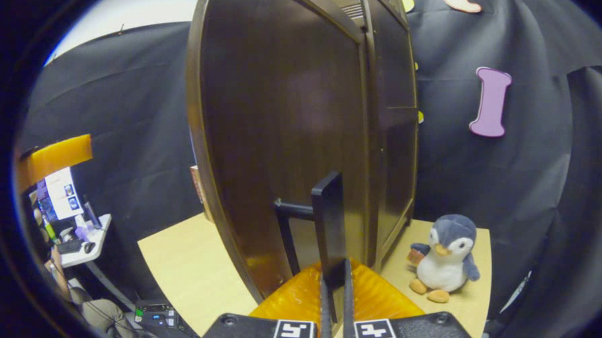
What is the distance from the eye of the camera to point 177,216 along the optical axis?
1.02 meters

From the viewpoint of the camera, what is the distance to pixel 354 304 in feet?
0.27

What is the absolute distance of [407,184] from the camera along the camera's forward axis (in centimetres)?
51.2

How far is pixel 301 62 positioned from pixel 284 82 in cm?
3.6

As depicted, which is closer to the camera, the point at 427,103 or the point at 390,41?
the point at 390,41

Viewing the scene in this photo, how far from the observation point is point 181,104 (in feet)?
3.13

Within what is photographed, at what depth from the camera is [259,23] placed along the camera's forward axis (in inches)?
4.70

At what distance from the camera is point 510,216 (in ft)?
1.72

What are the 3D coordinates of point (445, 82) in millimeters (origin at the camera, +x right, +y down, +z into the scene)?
(509, -374, 591)

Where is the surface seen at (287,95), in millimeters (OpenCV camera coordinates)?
(-12, -65, 160)

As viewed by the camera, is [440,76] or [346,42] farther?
[440,76]

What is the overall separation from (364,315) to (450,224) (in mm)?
351

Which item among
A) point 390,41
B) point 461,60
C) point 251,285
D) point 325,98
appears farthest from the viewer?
point 461,60

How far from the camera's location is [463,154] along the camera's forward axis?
62.6cm

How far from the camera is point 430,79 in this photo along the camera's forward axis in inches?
24.39

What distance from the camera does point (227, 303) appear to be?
42.4cm

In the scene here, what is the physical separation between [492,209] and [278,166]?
2.936ft

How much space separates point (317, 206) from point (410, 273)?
519 mm

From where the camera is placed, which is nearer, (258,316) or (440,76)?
(258,316)

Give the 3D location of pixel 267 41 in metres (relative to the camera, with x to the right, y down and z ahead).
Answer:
(-0.029, -0.105, 0.131)

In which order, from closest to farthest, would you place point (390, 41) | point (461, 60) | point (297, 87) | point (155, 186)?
1. point (297, 87)
2. point (390, 41)
3. point (461, 60)
4. point (155, 186)

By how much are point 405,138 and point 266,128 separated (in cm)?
40.0

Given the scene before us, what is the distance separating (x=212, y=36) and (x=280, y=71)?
68 millimetres
